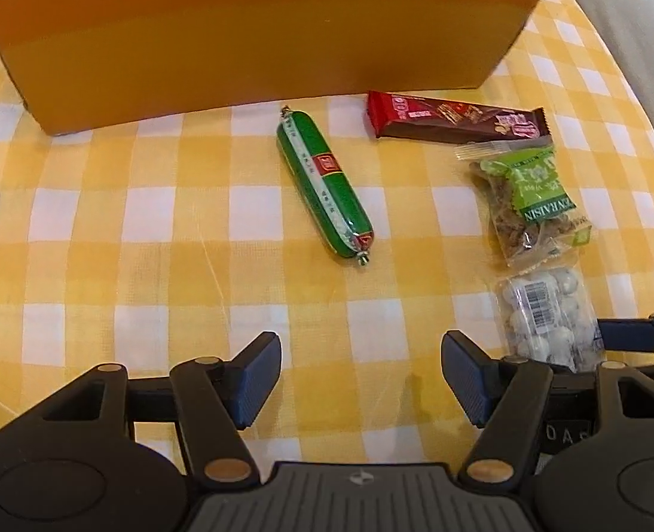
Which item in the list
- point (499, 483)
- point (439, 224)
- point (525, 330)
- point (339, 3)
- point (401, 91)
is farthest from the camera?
point (401, 91)

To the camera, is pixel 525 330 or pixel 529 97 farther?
pixel 529 97

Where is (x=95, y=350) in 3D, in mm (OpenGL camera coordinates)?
(-113, -42, -194)

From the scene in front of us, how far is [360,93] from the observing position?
262 mm

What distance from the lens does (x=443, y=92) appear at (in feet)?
0.903

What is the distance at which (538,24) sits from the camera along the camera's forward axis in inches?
12.76

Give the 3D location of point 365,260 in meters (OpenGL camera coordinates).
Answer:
(0.019, 0.003, -0.219)

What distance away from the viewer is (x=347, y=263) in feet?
0.744

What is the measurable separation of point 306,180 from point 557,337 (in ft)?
0.497

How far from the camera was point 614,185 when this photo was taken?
0.893 ft

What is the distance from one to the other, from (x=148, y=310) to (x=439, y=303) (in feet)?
0.479

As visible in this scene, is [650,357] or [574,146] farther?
[574,146]

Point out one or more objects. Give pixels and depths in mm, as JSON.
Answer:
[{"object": "orange box", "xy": [263, 33], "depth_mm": 197}, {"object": "green sausage", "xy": [326, 188], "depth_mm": 216}]

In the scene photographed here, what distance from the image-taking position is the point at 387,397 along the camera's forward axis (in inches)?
8.18

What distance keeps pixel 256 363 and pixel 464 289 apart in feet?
0.475

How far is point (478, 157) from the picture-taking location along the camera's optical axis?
24.4 centimetres

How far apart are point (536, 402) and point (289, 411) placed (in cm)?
14.0

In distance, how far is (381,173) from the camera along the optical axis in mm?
246
